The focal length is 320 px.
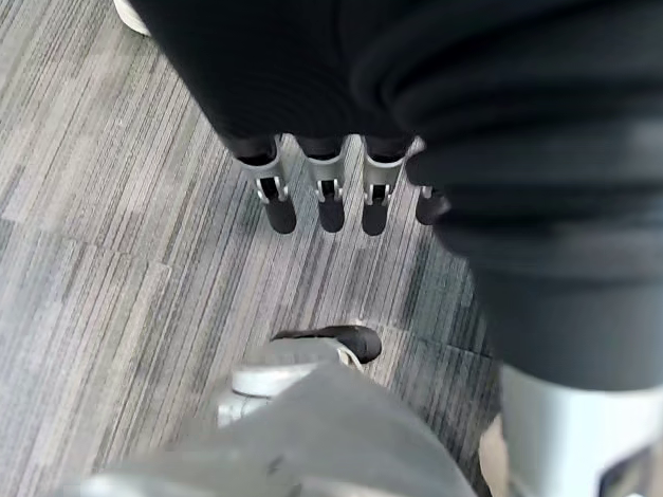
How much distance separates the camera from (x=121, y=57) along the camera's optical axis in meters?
0.672

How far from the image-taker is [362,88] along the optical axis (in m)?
0.065

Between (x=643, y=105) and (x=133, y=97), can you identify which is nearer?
(x=643, y=105)

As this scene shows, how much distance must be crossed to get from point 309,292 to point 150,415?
0.350 m

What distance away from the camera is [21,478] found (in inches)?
22.33

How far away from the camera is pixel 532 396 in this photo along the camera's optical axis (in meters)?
0.063

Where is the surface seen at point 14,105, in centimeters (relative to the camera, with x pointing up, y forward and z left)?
(29.2, 67.6, 64.6)

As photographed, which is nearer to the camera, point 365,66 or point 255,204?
point 365,66

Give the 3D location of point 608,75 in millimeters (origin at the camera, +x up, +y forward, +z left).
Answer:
(23, 41, -36)

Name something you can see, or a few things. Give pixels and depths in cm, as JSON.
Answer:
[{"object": "wood-look floor", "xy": [91, 270], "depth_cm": 61.2}]

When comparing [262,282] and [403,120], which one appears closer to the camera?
[403,120]

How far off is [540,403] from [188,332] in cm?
61.4

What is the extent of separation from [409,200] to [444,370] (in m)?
0.311

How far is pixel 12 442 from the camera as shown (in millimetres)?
576

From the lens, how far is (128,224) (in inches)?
24.41

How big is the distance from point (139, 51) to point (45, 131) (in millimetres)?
244

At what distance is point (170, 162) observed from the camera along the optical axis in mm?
632

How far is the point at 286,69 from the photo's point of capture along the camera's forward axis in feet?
0.222
